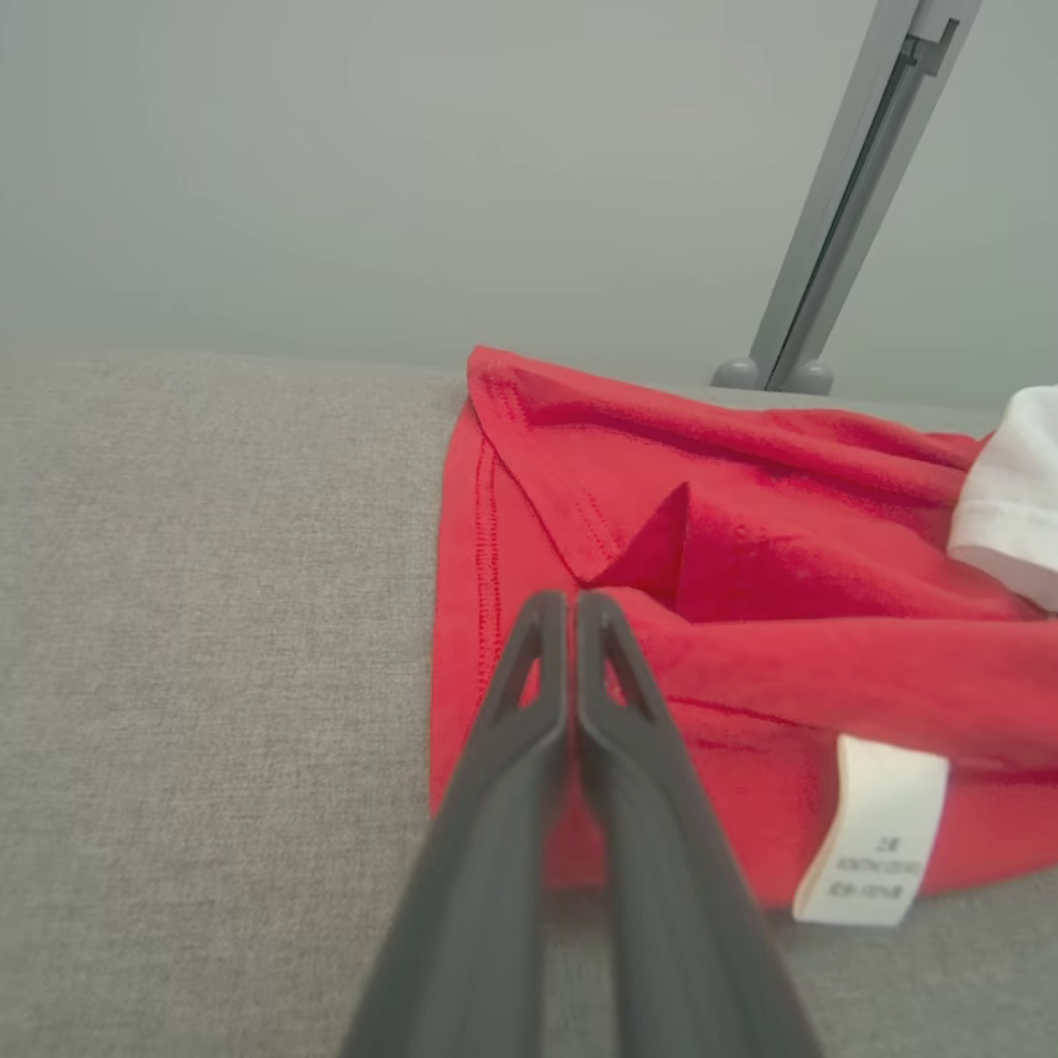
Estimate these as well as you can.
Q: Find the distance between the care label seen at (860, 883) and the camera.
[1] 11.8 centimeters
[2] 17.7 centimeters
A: 1
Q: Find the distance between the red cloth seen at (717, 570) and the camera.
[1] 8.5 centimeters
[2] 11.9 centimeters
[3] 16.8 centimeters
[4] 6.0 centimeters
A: 3
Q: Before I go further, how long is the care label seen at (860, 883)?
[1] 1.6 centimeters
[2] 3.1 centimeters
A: 2
